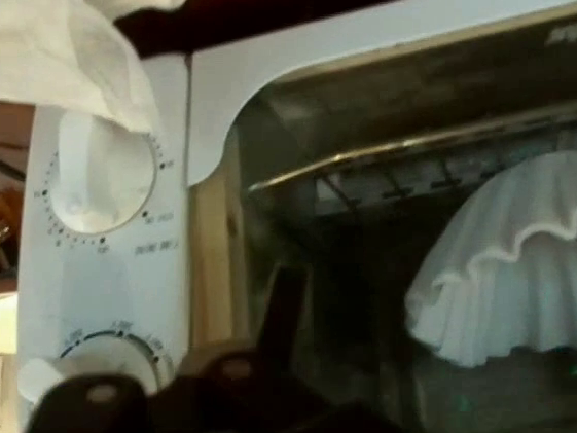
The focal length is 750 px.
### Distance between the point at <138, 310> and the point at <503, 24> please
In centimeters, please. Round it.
My estimate is 15 centimeters.

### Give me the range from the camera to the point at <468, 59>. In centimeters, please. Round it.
27 centimeters.

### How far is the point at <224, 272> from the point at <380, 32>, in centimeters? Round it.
The distance is about 10 centimeters.

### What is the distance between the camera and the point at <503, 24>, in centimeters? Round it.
Depth: 24 centimeters.

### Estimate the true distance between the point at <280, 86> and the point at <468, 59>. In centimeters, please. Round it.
Just about 7 centimeters.

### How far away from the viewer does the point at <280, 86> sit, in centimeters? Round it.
Looks like 27 centimeters.

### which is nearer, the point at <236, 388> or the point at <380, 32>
Closer: the point at <236, 388>

